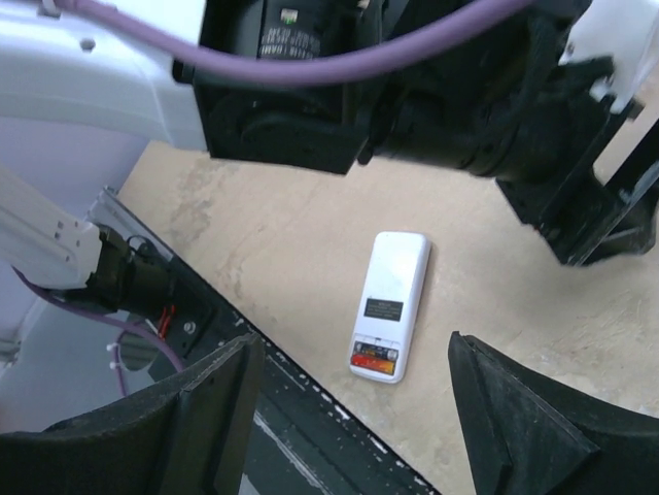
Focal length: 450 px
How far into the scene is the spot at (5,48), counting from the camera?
0.183 metres

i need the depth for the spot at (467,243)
0.387 metres

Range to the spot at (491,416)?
0.097 metres

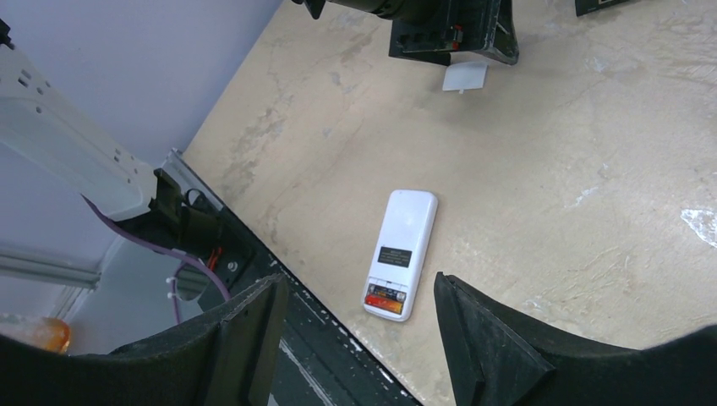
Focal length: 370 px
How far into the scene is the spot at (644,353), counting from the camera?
0.042 metres

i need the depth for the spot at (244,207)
0.564 metres

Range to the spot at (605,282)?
0.285 metres

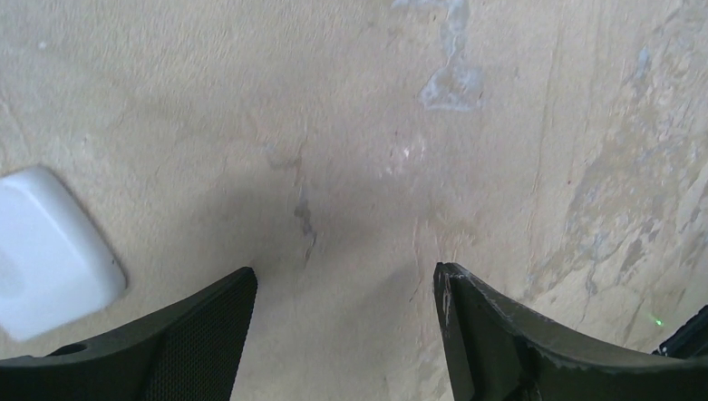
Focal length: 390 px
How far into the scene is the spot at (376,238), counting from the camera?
0.167 metres

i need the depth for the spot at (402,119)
0.157 metres

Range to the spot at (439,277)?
0.151 metres

